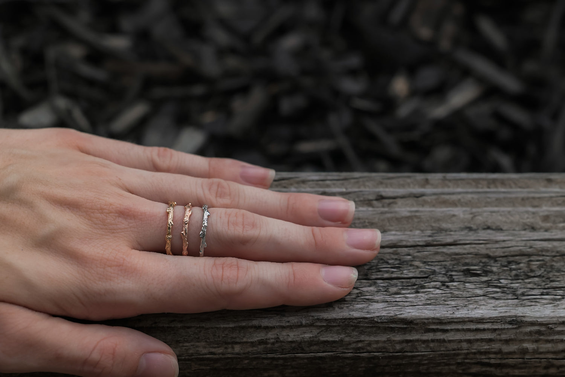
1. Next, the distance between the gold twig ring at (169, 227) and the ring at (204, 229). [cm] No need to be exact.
My estimate is 1 centimeter.
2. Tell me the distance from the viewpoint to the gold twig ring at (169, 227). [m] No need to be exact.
Approximately 0.17 meters.
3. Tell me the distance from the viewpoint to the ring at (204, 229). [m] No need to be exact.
The depth is 0.17 meters.
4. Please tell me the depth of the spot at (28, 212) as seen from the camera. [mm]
The depth is 173 millimeters.
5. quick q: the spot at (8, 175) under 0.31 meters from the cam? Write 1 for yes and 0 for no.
1
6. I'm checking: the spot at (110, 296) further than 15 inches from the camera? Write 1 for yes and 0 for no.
0
